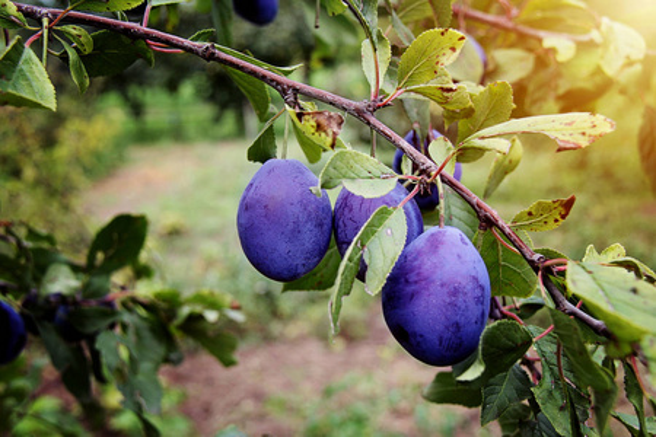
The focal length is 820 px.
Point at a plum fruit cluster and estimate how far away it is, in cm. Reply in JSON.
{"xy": [416, 278], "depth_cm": 28.1}
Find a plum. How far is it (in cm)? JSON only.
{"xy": [438, 297], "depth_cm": 27.8}
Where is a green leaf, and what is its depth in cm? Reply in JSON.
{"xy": [554, 128], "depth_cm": 27.7}
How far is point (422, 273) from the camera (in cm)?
28.0
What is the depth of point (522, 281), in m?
0.297
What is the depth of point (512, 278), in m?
0.301
